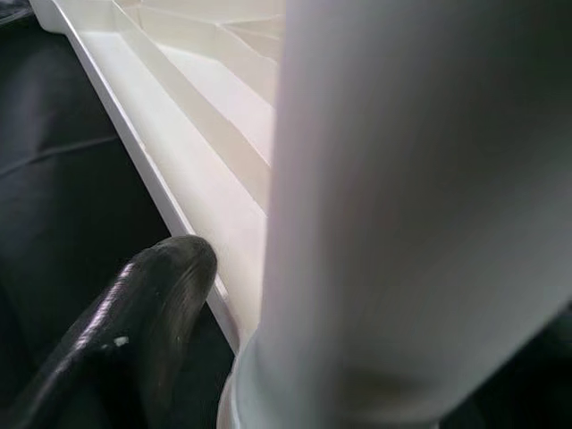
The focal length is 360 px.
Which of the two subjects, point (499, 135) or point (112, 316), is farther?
point (499, 135)

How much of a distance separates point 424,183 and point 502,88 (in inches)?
1.06

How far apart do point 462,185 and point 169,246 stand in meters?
0.08

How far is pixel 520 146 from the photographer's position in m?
0.09

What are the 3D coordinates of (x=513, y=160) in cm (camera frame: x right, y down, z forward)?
(5.7, -1.2, 9.0)

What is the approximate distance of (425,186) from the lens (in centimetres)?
9.1

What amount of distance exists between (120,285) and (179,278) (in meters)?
0.01

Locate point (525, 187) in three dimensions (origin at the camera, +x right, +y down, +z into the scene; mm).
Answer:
(62, -6, 94)

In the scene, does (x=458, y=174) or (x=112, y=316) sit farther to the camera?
(x=458, y=174)

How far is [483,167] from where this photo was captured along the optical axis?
90 mm

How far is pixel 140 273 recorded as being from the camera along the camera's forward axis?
7.0 centimetres

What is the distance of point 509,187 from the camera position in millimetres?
97

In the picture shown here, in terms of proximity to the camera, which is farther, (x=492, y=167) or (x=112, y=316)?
(x=492, y=167)

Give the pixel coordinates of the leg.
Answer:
(411,197)

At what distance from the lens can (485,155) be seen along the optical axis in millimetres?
88

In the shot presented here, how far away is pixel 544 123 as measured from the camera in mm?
84

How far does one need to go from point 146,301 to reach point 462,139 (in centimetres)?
7.6

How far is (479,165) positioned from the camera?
0.295 ft
